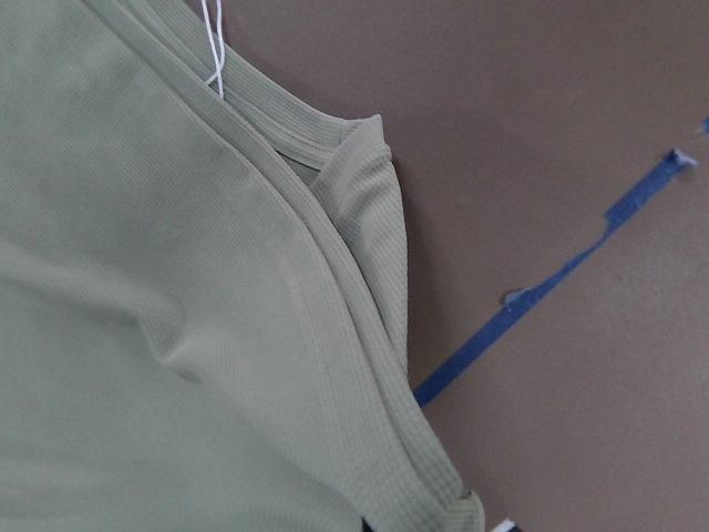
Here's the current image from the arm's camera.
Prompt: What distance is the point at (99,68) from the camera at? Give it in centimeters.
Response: 27.0 centimeters

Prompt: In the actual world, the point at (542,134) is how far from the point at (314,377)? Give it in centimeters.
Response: 16.0 centimeters

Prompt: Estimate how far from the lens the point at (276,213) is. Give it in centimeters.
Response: 25.3 centimeters

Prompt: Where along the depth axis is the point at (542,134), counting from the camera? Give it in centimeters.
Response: 25.1 centimeters

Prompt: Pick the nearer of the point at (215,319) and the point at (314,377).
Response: the point at (314,377)

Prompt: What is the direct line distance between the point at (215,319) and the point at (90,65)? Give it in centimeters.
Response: 15.1 centimeters

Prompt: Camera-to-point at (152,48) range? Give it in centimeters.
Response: 26.6 centimeters

